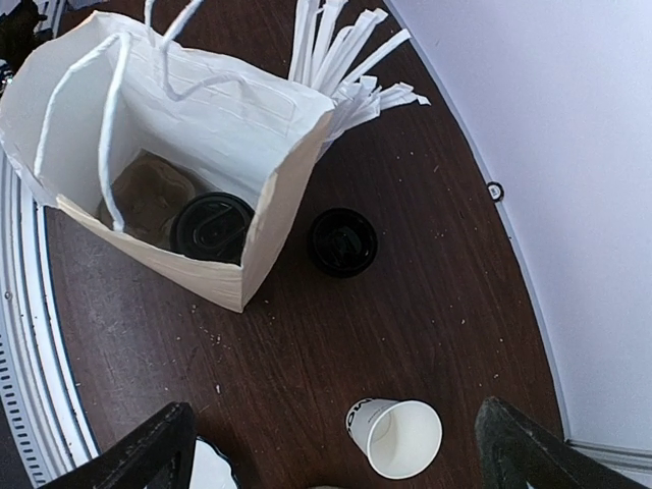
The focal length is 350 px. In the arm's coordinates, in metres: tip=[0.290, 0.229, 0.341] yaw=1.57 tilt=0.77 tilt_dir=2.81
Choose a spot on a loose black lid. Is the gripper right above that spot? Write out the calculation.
Loose black lid: at (341, 241)
Going straight down, the gripper lands at: (256, 368)
Gap right in the picture ~ 0.105 m
Gap up in the picture ~ 0.162 m
Picture right, in the arm's axes = (cos(yaw), sin(yaw)) = (cos(1.57), sin(1.57)) = (0.001, 1.000)
Picture up, in the arm's axes = (-sin(yaw), cos(yaw)) = (-1.000, 0.001)
Move = gap right * picture right + gap up * picture up = 0.105 * (0.001, 1.000) + 0.162 * (-1.000, 0.001) = (-0.162, 0.105) m
Target = tip + move = (0.290, 0.229) + (-0.162, 0.105) = (0.128, 0.334) m
Length of the move = sqrt((-0.162)**2 + 0.105**2) = 0.193 m
Lined up (within 0.02 m)? 0.193 >= 0.02, so no
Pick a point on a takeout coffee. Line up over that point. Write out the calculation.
Takeout coffee: at (212, 227)
Going straight down, the gripper lands at: (256, 368)
Gap right in the picture ~ -0.054 m
Gap up in the picture ~ 0.133 m
Picture right, in the arm's axes = (cos(yaw), sin(yaw)) = (cos(1.57), sin(1.57)) = (0.001, 1.000)
Picture up, in the arm's axes = (-sin(yaw), cos(yaw)) = (-1.000, 0.001)
Move = gap right * picture right + gap up * picture up = -0.054 * (0.001, 1.000) + 0.133 * (-1.000, 0.001) = (-0.133, -0.054) m
Target = tip + move = (0.290, 0.229) + (-0.133, -0.054) = (0.157, 0.175) m
Length of the move = sqrt((-0.133)**2 + (-0.054)**2) = 0.144 m
Lined up before the move (within 0.02 m)? 0.144 >= 0.02, so no
